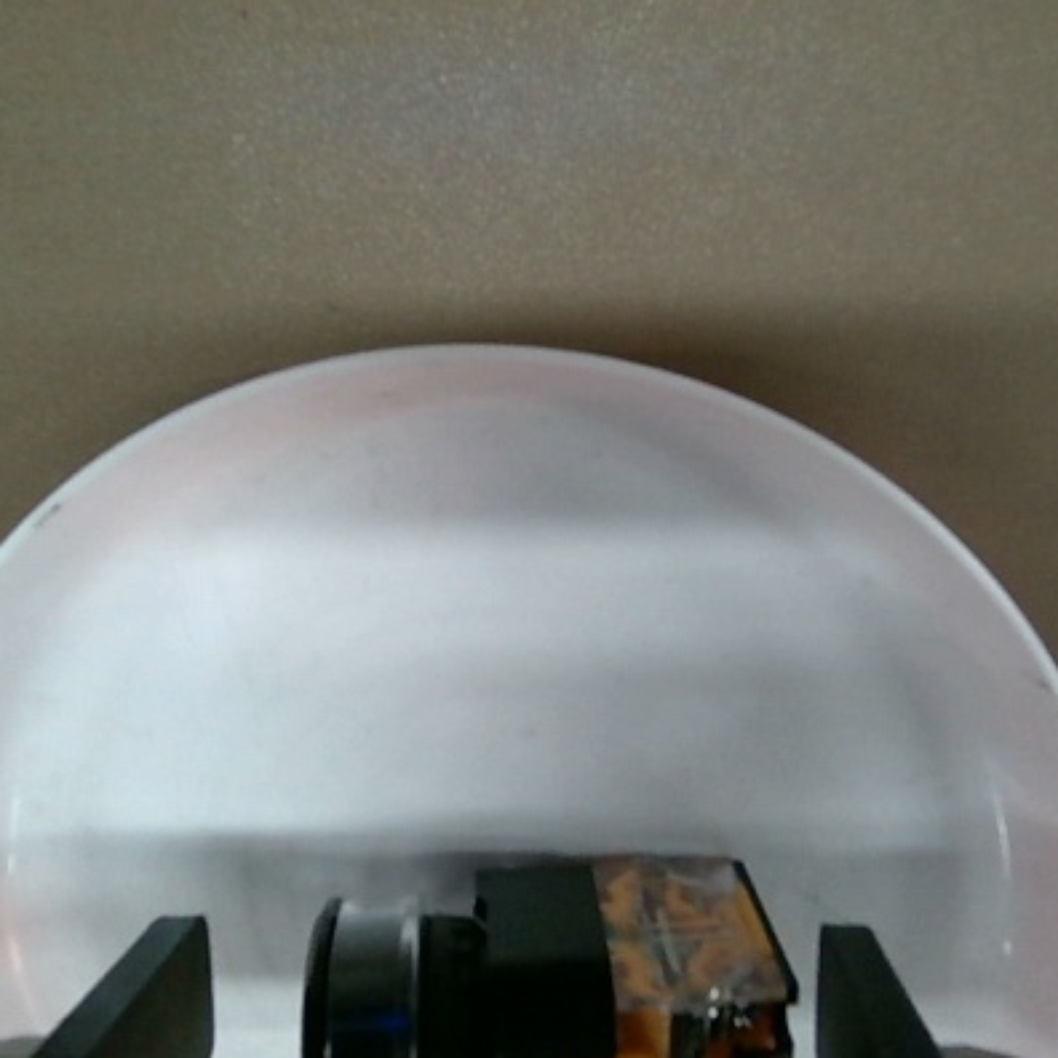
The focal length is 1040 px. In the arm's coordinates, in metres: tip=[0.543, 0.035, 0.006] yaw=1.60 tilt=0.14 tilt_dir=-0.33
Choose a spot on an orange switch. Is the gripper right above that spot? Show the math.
Orange switch: at (594, 1019)
Going straight down, the gripper lands at: (523, 949)
Error right in the image ≈ 0.012 m
Error up in the image ≈ 0.007 m, after correcting for the viewing angle (in raw pixels, the point is below the landing spot)
Image right, in the arm's axes = (cos(yaw), sin(yaw)) = (cos(1.60), sin(1.60)) = (-0.029, 1.000)
Image up, in the arm's axes = (-sin(yaw), cos(yaw)) = (-1.000, -0.029)
Move = error right * image right + error up * image up = 0.012 * (-0.029, 1.000) + 0.007 * (-1.000, -0.029) = (-0.007, 0.012) m
Target = tip + move = (0.543, 0.035) + (-0.007, 0.012) = (0.536, 0.047) m
Distance to move = sqrt((-0.007)^2 + 0.012^2) = 0.014 m
Lined up (within 0.02 m)? 0.014 < 0.02, so yes
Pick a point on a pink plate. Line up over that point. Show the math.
Pink plate: at (506, 599)
Going straight down, the gripper lands at: (523, 949)
Error right in the image ≈ -0.001 m
Error up in the image ≈ 0.056 m
Image right, in the arm's axes = (cos(yaw), sin(yaw)) = (cos(1.60), sin(1.60)) = (-0.029, 1.000)
Image up, in the arm's axes = (-sin(yaw), cos(yaw)) = (-1.000, -0.029)
Move = error right * image right + error up * image up = -0.001 * (-0.029, 1.000) + 0.056 * (-1.000, -0.029) = (-0.056, -0.003) m
Target = tip + move = (0.543, 0.035) + (-0.056, -0.003) = (0.487, 0.032) m
Distance to move = sqrt((-0.056)^2 + (-0.003)^2) = 0.056 m
Lined up before moving (within 0.02 m)? 0.056 >= 0.02, so no
